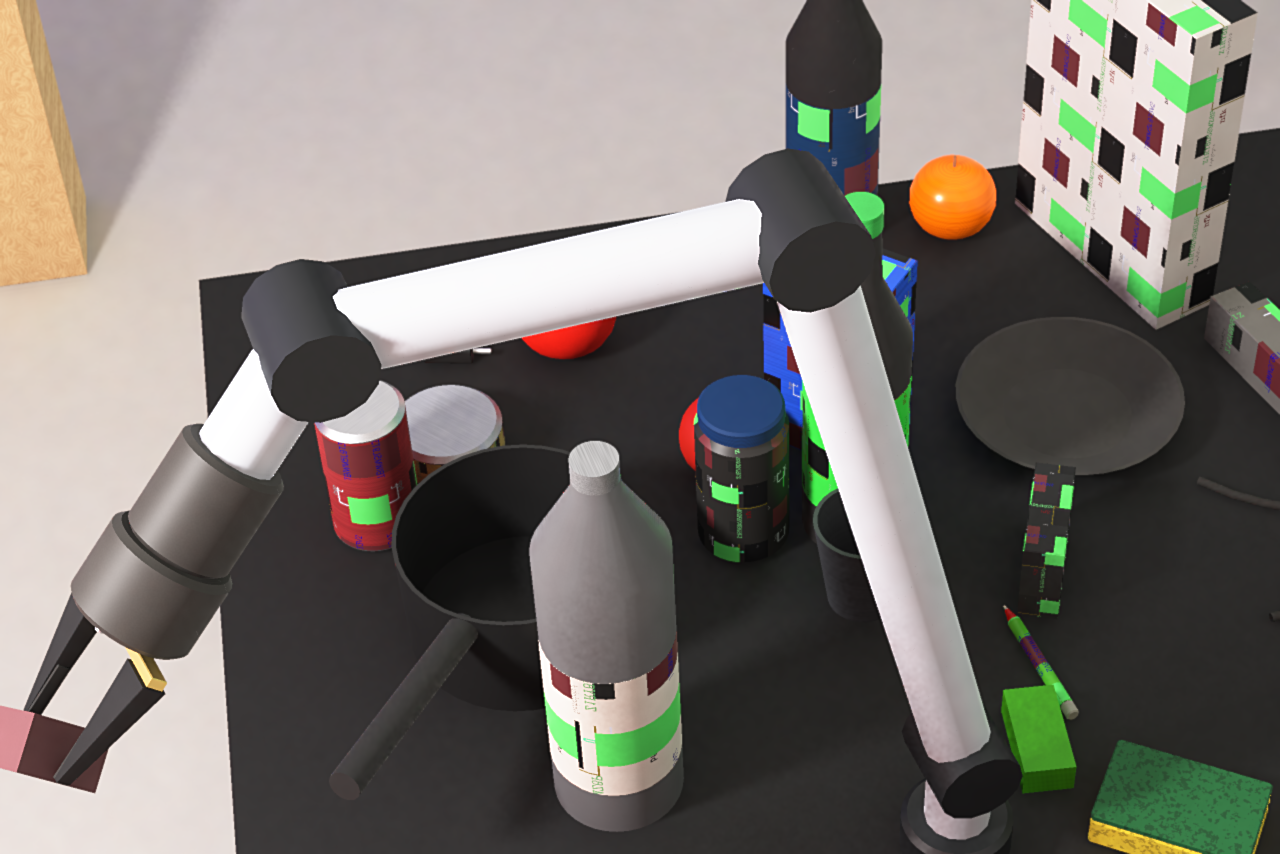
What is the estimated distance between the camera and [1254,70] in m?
3.318

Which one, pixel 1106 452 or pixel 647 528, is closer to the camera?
pixel 647 528

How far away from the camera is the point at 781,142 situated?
3.254 metres

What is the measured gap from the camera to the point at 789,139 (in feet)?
6.690

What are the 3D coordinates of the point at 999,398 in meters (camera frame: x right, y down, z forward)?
(0.277, -0.022, 1.956)

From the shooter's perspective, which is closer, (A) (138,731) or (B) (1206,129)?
(B) (1206,129)

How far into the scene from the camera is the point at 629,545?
152.1 cm

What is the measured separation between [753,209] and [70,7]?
8.200 feet

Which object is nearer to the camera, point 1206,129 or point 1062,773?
point 1062,773

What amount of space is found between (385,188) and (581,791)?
167.0cm

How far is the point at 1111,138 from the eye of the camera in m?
1.959

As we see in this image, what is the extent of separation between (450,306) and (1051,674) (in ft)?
2.259

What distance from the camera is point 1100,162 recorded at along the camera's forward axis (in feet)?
6.516

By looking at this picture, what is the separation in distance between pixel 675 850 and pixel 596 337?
0.467m

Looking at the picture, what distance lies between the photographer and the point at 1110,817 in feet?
5.397

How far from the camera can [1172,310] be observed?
2.007 m

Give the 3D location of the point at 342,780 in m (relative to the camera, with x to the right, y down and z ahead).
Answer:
(-0.185, 0.220, 1.580)
